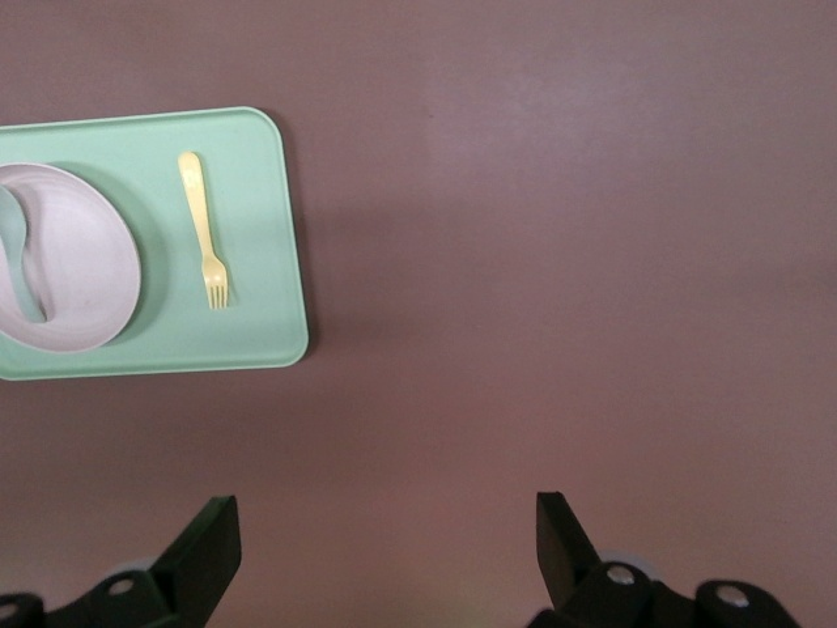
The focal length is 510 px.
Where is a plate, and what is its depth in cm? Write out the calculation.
Location: (80, 258)
Endpoints: (70, 173), (70, 352)
Apparent span = 352 - 173 = 179 px
Actual span ≈ 19.5 cm
Depth = focal length × actual span / apparent span = 510 × 19.5 / 179 = 55.6 cm
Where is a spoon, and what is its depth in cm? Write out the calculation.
Location: (13, 219)
Endpoints: (5, 189), (31, 321)
Apparent span = √((31 - 5)² + (321 - 189)²) = 135 px
Actual span ≈ 14.0 cm
Depth = focal length × actual span / apparent span = 510 × 14.0 / 135 = 52.9 cm
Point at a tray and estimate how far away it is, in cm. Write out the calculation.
Location: (123, 156)
Endpoints: (141, 116), (154, 372)
Apparent span = √((154 - 141)² + (372 - 116)²) = 256 px
Actual span ≈ 27.0 cm
Depth = focal length × actual span / apparent span = 510 × 27.0 / 256 = 53.8 cm
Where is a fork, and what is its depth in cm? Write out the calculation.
Location: (213, 268)
Endpoints: (187, 151), (222, 307)
Apparent span = √((222 - 187)² + (307 - 151)²) = 160 px
Actual span ≈ 16.0 cm
Depth = focal length × actual span / apparent span = 510 × 16.0 / 160 = 51.0 cm
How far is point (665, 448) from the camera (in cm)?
56.6
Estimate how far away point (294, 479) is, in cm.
59.9
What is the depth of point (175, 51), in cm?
46.9
